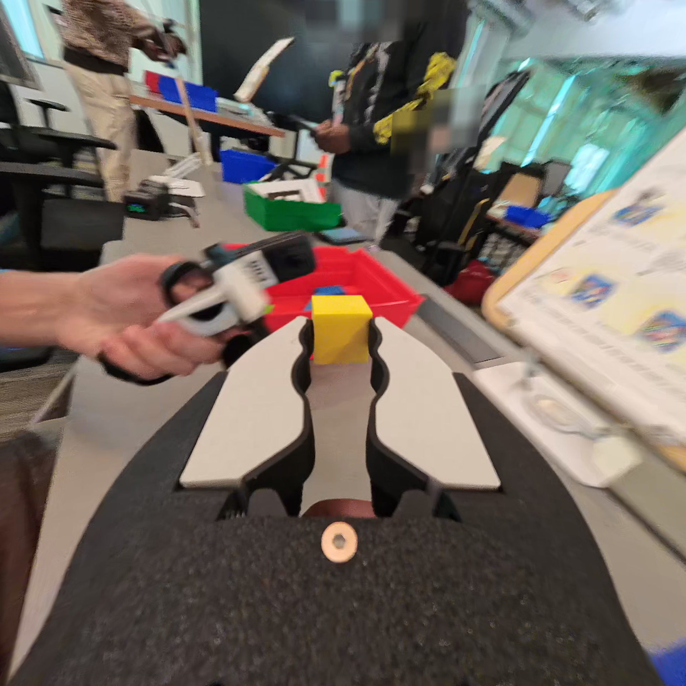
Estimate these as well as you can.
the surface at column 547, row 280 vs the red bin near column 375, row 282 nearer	The surface at column 547, row 280
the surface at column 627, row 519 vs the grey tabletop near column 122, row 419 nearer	The grey tabletop near column 122, row 419
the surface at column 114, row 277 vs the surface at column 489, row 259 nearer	The surface at column 114, row 277
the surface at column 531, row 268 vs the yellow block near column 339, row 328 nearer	The yellow block near column 339, row 328
